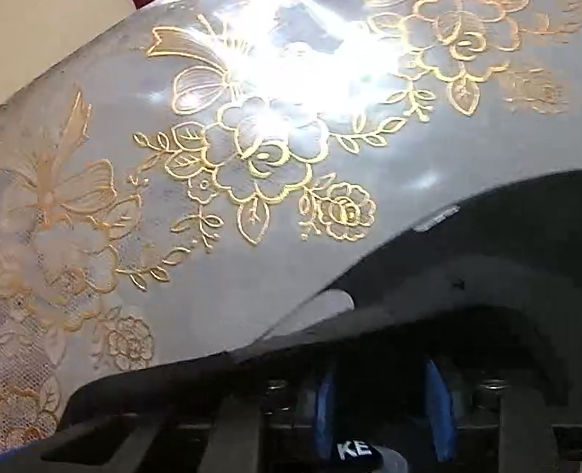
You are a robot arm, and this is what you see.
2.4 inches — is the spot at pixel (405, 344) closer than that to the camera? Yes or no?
no
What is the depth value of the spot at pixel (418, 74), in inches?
9.6 inches
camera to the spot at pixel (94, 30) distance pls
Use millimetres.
1227 millimetres
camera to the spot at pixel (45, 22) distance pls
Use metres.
1.273 metres
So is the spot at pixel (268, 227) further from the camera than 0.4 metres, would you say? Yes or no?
no
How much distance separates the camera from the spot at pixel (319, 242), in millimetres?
230 millimetres
